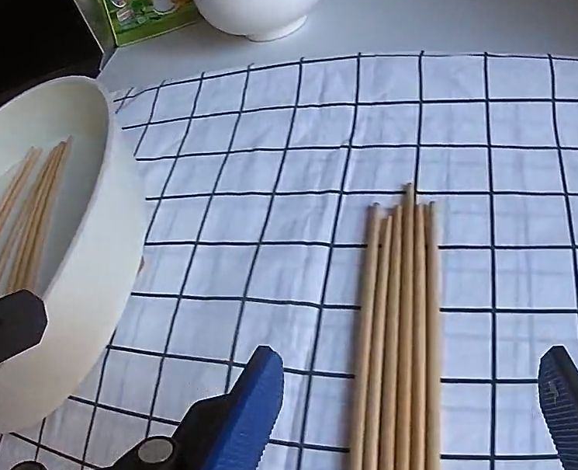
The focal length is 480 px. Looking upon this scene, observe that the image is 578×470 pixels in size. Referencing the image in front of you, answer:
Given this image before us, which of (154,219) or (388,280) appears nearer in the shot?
(388,280)

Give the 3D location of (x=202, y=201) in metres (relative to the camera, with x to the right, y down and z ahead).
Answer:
(-0.061, -0.023, 0.332)

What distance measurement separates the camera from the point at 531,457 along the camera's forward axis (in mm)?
182

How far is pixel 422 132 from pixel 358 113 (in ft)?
0.16

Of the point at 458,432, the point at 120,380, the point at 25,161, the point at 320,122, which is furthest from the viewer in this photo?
the point at 25,161

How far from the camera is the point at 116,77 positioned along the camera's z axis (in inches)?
19.54

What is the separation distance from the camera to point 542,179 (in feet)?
0.86

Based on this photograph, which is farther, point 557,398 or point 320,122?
point 320,122

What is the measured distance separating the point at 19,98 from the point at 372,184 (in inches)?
12.87

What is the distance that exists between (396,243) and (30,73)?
0.55 metres

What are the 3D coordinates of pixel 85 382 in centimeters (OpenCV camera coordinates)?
(-13.8, 9.2, 28.4)

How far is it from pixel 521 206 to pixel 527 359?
3.74 inches

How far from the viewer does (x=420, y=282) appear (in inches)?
9.69

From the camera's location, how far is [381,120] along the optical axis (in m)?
0.32

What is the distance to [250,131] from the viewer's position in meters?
0.35

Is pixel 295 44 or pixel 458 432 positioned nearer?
pixel 458 432

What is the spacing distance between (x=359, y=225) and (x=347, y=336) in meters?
0.07

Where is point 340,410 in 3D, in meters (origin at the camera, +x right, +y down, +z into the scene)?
(0.023, 0.087, 0.227)

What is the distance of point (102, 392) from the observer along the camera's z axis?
0.28 meters

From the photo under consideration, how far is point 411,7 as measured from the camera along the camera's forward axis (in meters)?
0.41

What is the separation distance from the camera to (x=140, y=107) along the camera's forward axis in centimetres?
41.4

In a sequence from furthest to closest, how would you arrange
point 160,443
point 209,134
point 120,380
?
point 209,134, point 120,380, point 160,443

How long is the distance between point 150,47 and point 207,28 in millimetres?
75
